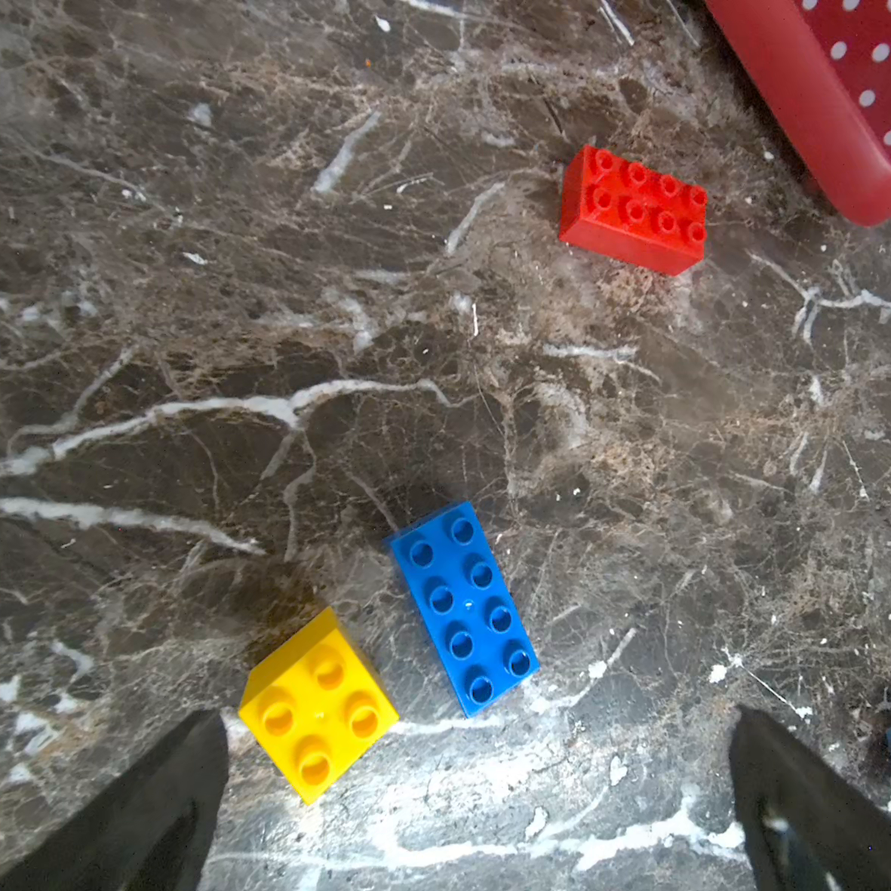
<question>Taking image rows numbered from the bottom, is the row of the blue brick at (x=440, y=551) minus the row of the yellow brick at (x=314, y=711) negative or positive?</question>
<answer>Positive</answer>
<question>Scanning this photo from bottom to top, which of the blue brick at (x=440, y=551) or the yellow brick at (x=314, y=711) do you reach last?</question>
<answer>The blue brick</answer>
